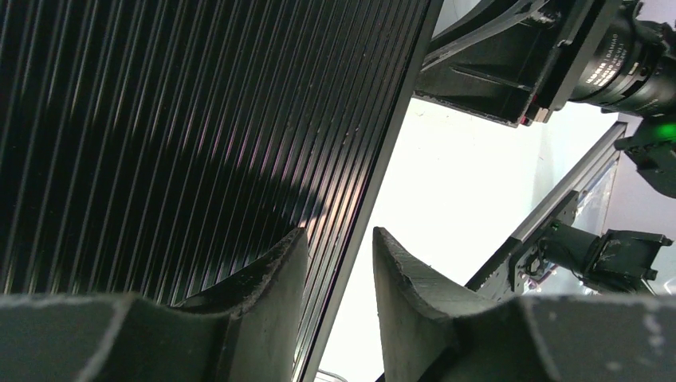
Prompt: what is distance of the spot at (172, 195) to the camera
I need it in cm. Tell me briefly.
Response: In this image, the depth of the spot at (172, 195) is roughly 12.4 cm.

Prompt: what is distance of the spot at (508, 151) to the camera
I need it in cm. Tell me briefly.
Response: In this image, the depth of the spot at (508, 151) is roughly 38.4 cm.

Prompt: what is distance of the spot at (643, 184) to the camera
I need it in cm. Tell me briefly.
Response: In this image, the depth of the spot at (643, 184) is roughly 67.5 cm.

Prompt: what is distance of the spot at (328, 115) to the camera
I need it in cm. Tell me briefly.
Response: In this image, the depth of the spot at (328, 115) is roughly 15.4 cm.

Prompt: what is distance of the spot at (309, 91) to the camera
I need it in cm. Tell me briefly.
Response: In this image, the depth of the spot at (309, 91) is roughly 14.5 cm.

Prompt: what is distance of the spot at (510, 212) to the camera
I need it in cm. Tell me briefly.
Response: In this image, the depth of the spot at (510, 212) is roughly 43.7 cm.

